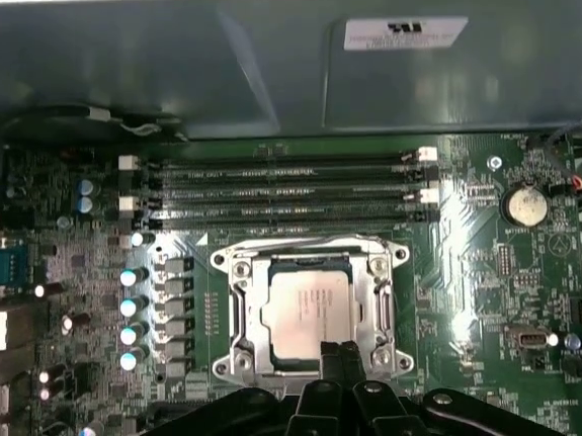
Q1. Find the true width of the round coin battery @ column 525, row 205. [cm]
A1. Around 2.4 centimeters.

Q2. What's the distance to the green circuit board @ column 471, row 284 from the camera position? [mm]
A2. Around 208 millimeters.

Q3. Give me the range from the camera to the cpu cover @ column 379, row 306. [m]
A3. Around 0.201 meters.

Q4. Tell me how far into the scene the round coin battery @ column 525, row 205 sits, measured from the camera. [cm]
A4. Around 20.5 centimeters.

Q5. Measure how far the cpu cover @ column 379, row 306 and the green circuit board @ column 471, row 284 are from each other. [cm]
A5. Around 5.0 centimeters.

